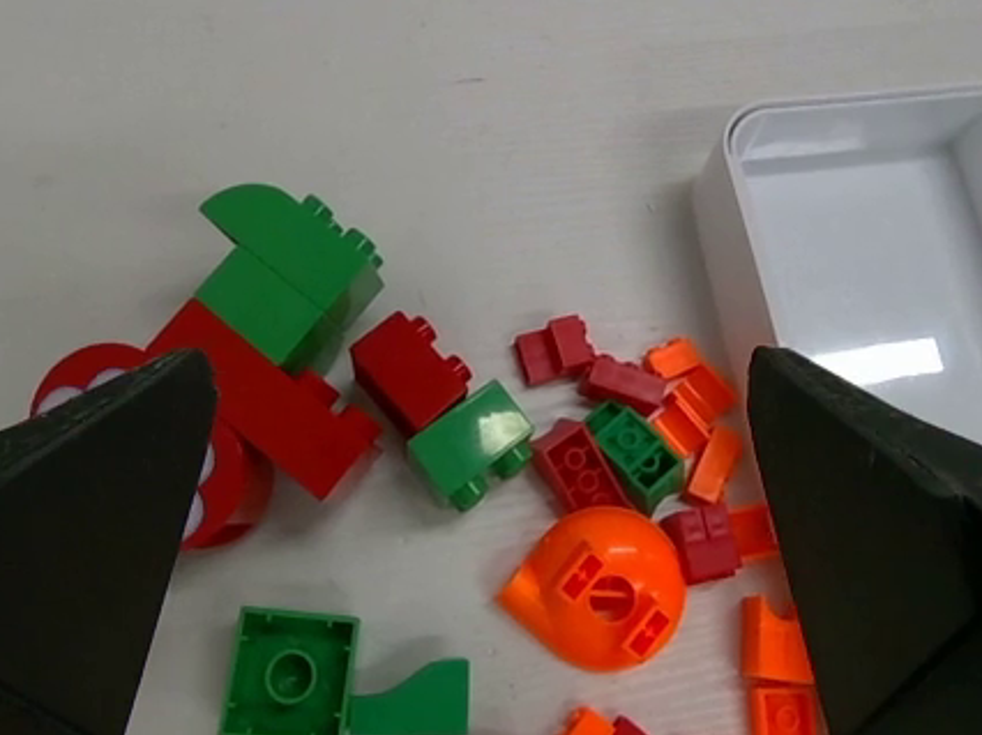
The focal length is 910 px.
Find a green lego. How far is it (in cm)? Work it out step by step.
Pixel: (289, 687)
Edges: (231, 671), (352, 684)
Apparent size = √((352 - 231)² + (684 - 671)²) = 122 px
Actual size ≈ 3.2 cm
Depth = focal length · actual size / apparent size = 910 · 3.2 / 122 = 23.9 cm
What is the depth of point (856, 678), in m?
0.105
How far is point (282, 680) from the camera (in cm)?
23.4
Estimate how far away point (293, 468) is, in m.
0.231
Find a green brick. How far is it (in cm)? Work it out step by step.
Pixel: (648, 468)
Edges: (597, 408), (667, 493)
Apparent size = √((667 - 597)² + (493 - 408)²) = 110 px
Actual size ≈ 3.4 cm
Depth = focal length · actual size / apparent size = 910 · 3.4 / 110 = 28.1 cm
